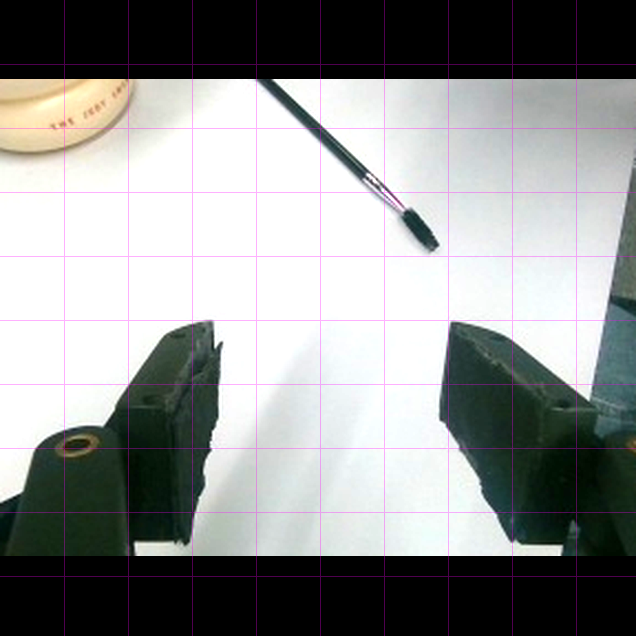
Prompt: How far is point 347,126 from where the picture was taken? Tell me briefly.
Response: Depth: 284 millimeters.

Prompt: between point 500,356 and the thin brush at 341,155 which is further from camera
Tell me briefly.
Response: The thin brush at 341,155 is farther.

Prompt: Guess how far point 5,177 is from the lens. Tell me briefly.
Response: Roughly 245 millimeters from the viewpoint.

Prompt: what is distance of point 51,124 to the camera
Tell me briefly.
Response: Estimated at 235 millimeters.

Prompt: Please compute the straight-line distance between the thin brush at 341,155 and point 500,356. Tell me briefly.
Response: approx 208 millimeters

